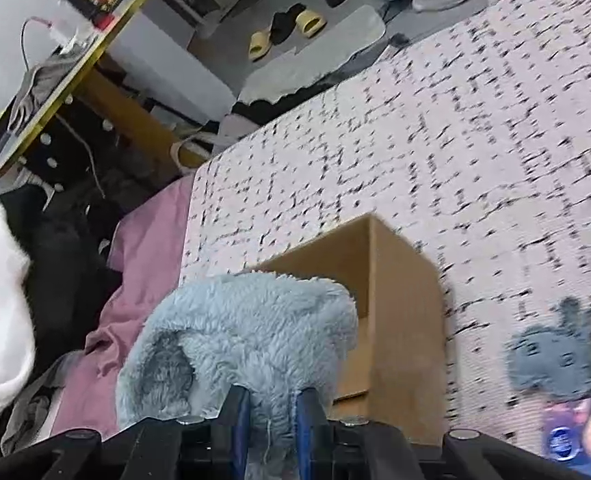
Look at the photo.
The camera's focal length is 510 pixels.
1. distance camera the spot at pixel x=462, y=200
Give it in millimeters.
The spot at pixel x=462, y=200 sits about 408 mm away.
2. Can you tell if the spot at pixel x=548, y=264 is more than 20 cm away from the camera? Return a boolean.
True
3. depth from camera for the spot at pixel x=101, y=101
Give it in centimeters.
It's 103.2 cm away.
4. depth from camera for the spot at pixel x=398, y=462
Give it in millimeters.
Roughly 79 mm from the viewpoint.
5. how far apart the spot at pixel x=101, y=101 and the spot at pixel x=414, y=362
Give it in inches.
approx 38.4 in
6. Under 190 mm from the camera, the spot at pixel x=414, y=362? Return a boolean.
False
